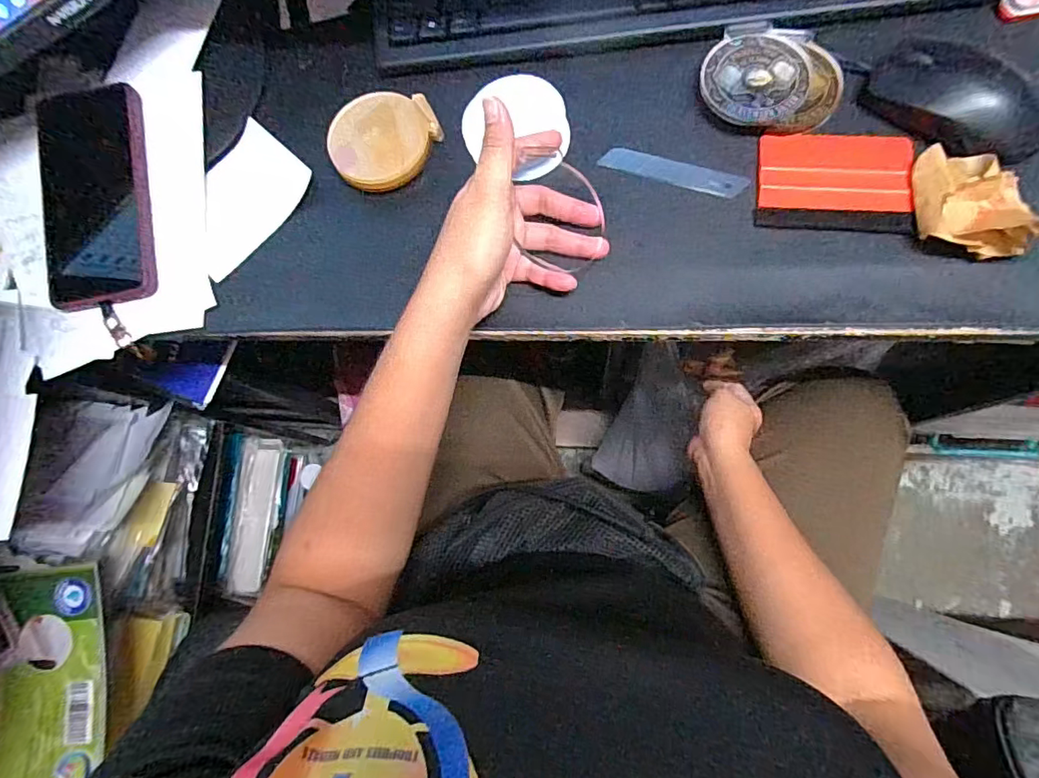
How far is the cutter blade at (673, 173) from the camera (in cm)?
37.6
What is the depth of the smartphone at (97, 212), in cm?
40.1
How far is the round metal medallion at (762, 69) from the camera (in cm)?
37.5
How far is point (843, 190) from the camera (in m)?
0.351
